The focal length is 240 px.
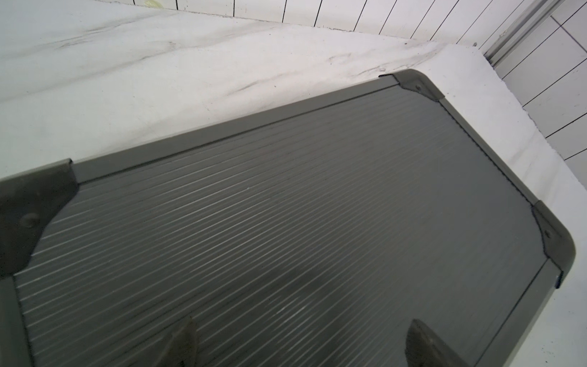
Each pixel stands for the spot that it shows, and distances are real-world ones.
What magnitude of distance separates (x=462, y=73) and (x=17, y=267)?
614mm

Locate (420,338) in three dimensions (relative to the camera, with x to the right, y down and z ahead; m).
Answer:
(0.044, 0.051, 0.084)

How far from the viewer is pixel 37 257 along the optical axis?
10.5cm

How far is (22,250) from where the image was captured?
10.5cm

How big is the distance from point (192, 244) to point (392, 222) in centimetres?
12.8

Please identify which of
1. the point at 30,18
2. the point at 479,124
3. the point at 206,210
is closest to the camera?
the point at 206,210

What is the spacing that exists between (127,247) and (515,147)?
0.54 m

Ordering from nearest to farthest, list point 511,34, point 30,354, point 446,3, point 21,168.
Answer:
point 30,354, point 21,168, point 446,3, point 511,34

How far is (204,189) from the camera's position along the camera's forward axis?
0.16 meters

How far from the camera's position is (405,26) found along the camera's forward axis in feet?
1.55

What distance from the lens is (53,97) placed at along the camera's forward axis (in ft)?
0.73

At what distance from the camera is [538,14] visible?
1.675 feet

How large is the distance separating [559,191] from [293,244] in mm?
479

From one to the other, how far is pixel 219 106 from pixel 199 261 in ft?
0.62

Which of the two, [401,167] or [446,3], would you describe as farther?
[446,3]

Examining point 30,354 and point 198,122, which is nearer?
point 30,354

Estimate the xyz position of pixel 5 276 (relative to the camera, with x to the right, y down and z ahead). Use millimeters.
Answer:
(-121, 37, 97)

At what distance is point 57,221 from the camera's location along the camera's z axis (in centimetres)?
12.4

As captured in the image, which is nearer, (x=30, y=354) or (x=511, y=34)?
(x=30, y=354)

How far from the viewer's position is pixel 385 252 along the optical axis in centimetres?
15.3

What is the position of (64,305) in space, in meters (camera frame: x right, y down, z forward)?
(-0.097, 0.048, 0.098)

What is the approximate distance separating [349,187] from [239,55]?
24.2 cm

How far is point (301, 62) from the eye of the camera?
13.71 inches
